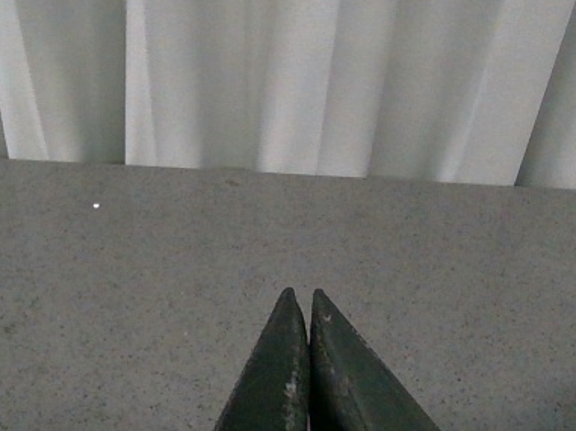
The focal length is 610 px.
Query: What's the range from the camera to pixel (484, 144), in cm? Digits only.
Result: 65.0
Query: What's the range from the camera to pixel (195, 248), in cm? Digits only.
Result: 55.3
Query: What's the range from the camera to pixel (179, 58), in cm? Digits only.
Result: 57.8
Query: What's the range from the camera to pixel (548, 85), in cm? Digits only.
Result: 64.0
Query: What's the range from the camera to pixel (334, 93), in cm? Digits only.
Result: 61.5
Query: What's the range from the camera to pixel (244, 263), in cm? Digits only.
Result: 53.9
